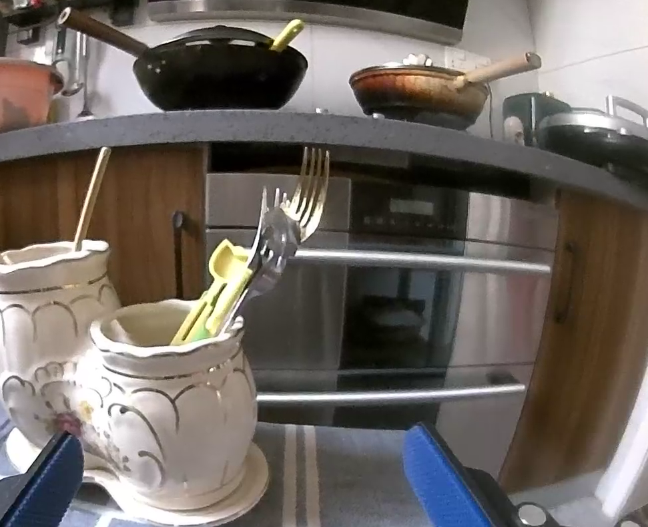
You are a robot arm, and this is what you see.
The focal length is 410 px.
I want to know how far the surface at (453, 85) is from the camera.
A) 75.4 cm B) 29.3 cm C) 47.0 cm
A
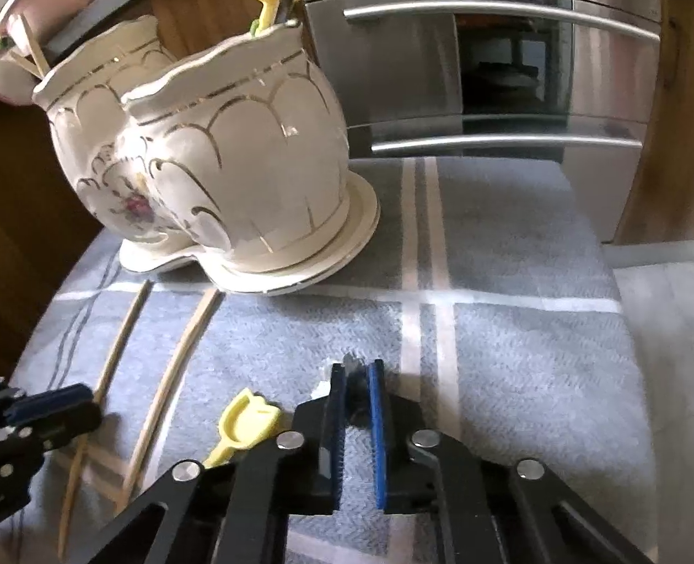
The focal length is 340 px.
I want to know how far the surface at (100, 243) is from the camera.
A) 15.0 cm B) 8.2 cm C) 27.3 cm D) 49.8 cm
C
